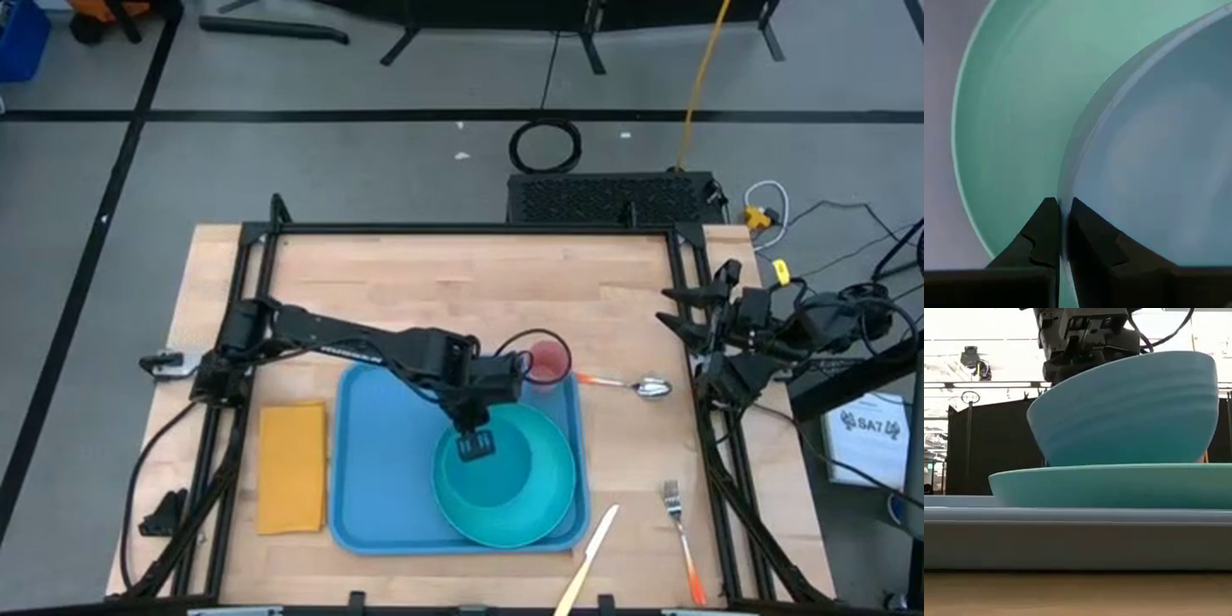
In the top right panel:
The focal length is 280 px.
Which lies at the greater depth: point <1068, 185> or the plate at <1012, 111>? The plate at <1012, 111>.
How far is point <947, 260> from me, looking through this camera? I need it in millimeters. 178 millimeters.
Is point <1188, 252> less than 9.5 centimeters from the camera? No.
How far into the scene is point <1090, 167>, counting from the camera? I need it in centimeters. 12.3 centimeters.
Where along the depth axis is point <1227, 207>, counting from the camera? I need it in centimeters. 15.1 centimeters.
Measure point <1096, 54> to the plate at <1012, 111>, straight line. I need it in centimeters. 6.7 centimeters.
